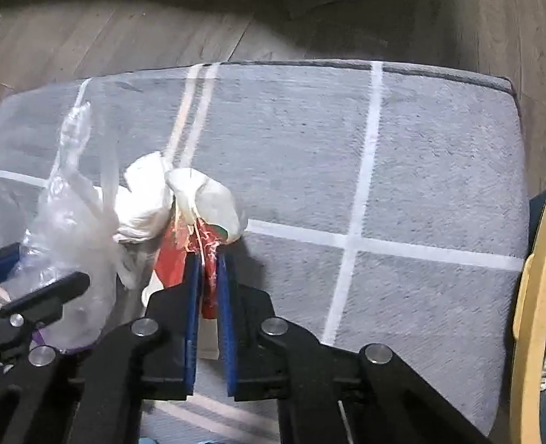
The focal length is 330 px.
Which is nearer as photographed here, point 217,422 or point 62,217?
point 62,217

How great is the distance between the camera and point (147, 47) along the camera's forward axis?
0.529m

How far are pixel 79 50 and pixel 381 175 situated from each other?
2.378 feet

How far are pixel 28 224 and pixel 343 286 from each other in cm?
26.3

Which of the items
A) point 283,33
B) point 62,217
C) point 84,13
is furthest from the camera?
point 84,13

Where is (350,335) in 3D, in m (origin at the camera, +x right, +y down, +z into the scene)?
(0.045, 0.063, 0.173)

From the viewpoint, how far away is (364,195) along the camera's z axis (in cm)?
18.4

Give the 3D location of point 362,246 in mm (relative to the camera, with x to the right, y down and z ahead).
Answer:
(50, 14, 180)

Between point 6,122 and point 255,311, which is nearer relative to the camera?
point 255,311

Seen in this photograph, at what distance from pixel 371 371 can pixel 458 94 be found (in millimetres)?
184

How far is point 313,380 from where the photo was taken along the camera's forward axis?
0.066 meters

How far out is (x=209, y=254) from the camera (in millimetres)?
126

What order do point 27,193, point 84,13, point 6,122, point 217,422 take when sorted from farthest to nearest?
point 84,13 > point 6,122 > point 27,193 > point 217,422

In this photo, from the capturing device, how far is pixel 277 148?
0.200m

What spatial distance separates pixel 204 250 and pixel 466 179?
153 millimetres

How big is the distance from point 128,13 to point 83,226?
2.136ft

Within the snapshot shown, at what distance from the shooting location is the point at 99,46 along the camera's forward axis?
560mm

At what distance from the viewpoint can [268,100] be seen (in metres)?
0.206

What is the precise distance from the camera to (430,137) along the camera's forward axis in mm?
179

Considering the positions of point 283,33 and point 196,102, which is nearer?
point 196,102

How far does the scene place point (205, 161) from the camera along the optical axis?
210 mm

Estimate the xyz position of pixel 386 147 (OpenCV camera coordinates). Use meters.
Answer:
(0.069, -0.042, 0.185)

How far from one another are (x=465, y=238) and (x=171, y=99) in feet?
0.716
